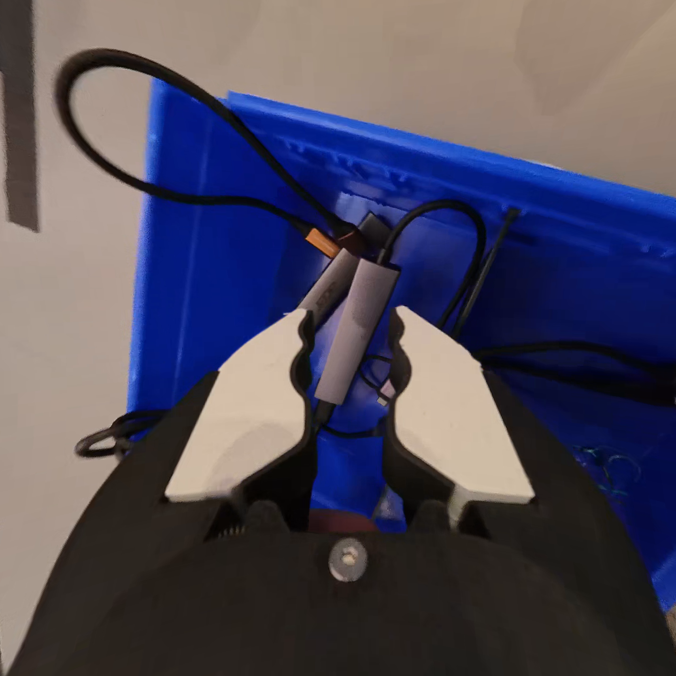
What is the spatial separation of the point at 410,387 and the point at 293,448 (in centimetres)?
3.5

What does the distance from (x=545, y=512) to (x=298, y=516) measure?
77 millimetres

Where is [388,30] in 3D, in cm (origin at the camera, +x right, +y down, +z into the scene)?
(2.9, -17.4, 18.0)

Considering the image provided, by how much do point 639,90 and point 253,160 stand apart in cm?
19.3

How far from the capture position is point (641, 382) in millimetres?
168

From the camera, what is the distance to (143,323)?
0.541 ft

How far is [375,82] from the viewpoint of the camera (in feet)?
0.618

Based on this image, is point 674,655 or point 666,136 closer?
point 674,655

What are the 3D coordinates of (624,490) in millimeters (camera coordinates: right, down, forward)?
(172, 91, 183)

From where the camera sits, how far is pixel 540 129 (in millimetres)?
164

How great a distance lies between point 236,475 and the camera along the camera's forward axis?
0.216 feet

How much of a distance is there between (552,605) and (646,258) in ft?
0.457

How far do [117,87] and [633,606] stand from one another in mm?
381

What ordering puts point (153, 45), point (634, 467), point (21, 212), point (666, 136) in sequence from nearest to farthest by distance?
point (666, 136), point (634, 467), point (153, 45), point (21, 212)

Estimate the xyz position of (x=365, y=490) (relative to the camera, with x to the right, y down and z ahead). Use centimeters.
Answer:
(2.2, 11.7, 24.1)

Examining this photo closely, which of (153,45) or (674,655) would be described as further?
(153,45)

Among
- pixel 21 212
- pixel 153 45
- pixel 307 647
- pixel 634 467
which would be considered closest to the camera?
pixel 307 647

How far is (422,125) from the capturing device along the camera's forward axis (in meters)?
0.184

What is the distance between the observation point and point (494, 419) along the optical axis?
7.6 cm

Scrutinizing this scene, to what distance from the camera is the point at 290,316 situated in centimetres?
11.8

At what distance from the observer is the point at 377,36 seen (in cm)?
18.2

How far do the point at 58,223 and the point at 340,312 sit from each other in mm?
298

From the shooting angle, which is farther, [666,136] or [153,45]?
[153,45]
